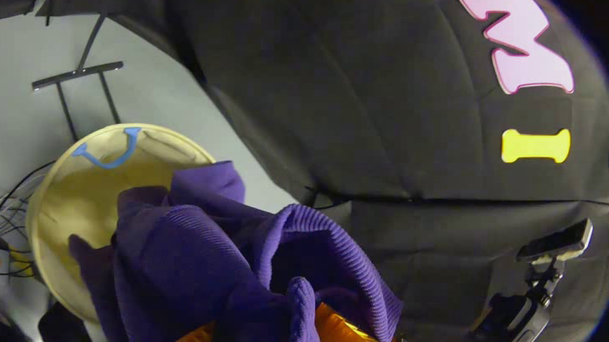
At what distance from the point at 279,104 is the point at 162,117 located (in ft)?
1.352

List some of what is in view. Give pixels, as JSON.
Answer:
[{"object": "round cream laundry hamper", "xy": [80, 189]}, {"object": "purple knit garment", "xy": [201, 262]}]

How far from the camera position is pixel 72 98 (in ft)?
1.827

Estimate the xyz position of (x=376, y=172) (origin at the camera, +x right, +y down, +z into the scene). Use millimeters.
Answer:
(261, 1, 942)

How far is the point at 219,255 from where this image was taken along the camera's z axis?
0.121 meters

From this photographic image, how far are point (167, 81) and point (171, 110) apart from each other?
0.130m

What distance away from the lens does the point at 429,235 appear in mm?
932

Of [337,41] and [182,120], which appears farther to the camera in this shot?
[182,120]

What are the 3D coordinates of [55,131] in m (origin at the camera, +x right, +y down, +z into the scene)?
(-0.689, -0.163, 0.508)

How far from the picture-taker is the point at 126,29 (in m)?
0.712

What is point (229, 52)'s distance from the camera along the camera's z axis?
0.770 metres

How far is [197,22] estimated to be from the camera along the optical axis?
690 millimetres

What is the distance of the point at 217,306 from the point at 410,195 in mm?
951

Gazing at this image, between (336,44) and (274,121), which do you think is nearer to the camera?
(336,44)

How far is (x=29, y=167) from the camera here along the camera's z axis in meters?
0.434

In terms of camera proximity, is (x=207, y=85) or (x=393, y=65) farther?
(x=207, y=85)

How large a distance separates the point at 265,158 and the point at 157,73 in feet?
1.970

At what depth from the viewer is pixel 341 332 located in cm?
9.9
